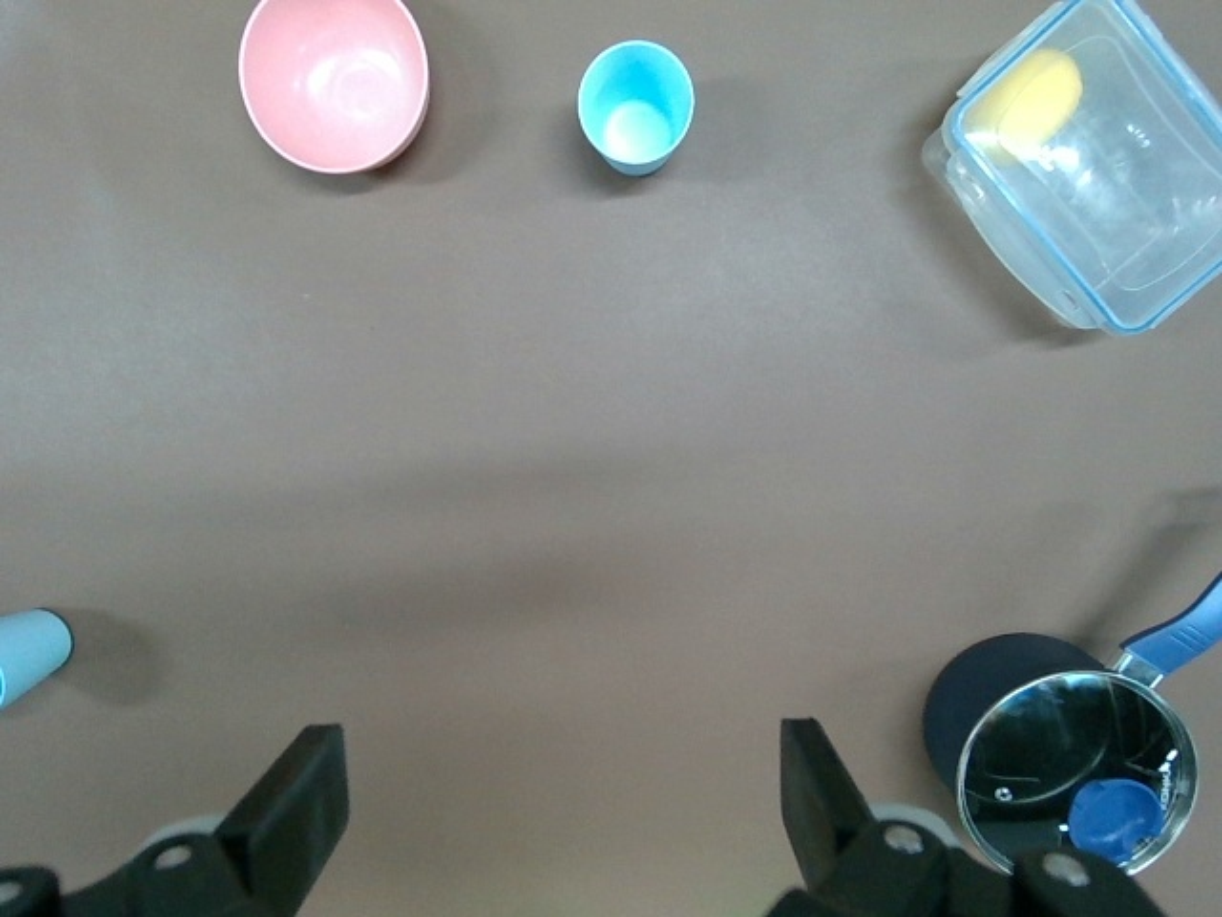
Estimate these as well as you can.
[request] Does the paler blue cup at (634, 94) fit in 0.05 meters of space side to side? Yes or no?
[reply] No.
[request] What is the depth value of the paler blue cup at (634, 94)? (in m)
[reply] 0.543 meters.
